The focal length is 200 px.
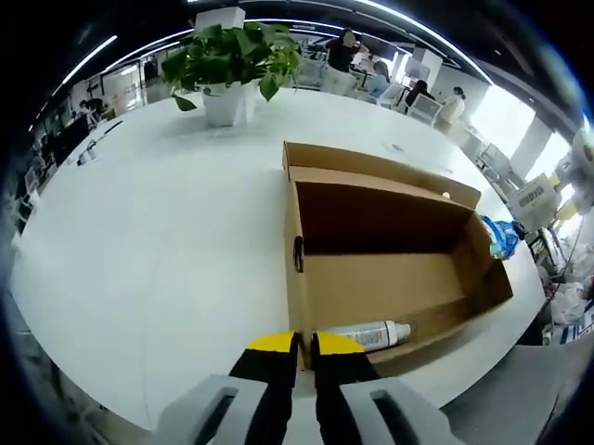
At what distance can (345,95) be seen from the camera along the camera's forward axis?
2163mm

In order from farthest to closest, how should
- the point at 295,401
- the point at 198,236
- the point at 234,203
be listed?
the point at 234,203
the point at 198,236
the point at 295,401

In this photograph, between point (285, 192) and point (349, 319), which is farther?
point (285, 192)

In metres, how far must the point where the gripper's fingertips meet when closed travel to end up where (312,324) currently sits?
0.072

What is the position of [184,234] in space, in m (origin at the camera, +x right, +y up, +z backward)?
(-0.163, 0.011, -0.226)

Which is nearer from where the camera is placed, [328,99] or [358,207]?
[358,207]

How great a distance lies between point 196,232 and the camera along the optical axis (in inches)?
9.08

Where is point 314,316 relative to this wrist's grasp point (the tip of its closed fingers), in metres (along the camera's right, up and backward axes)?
(0.011, -0.027, -0.068)

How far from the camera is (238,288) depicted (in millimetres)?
201

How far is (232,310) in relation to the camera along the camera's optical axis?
0.186 meters

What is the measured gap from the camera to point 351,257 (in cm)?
24.2

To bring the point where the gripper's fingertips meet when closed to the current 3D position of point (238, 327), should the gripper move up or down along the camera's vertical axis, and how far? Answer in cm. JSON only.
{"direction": "down", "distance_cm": 3.7}

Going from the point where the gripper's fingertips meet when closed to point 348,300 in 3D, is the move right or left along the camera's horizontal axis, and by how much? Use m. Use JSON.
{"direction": "right", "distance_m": 0.050}

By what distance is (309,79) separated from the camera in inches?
84.90

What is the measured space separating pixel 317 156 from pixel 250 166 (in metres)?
0.121

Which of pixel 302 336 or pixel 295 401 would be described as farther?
pixel 295 401

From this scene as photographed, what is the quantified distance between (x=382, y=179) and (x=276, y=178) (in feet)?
0.635

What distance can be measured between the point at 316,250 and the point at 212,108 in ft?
1.448

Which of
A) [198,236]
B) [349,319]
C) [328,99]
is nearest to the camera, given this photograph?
[349,319]

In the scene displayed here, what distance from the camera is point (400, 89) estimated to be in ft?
5.946

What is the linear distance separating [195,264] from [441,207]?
324 millimetres

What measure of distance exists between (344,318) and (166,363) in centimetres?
20.3

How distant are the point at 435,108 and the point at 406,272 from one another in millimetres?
3195

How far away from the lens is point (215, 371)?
146 millimetres

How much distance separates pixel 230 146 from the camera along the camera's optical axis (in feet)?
1.163

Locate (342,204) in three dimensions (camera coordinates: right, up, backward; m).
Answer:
(0.037, 0.037, -0.190)

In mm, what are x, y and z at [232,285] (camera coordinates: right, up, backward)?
(-81, -48, -202)
